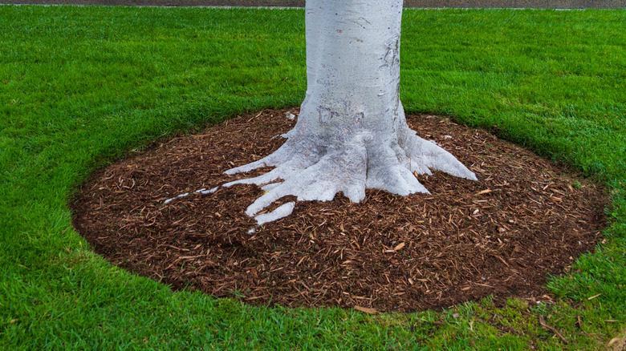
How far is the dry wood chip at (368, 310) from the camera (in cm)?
268.0
